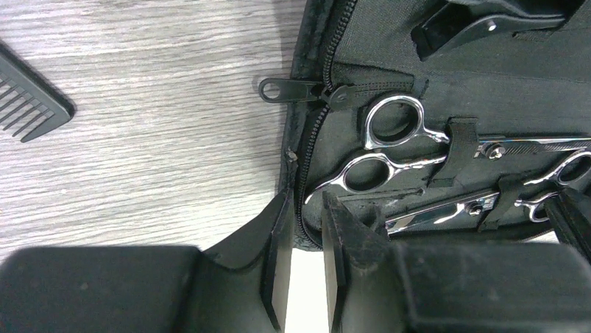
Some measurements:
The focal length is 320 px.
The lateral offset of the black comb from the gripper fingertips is 9.4 centimeters left.
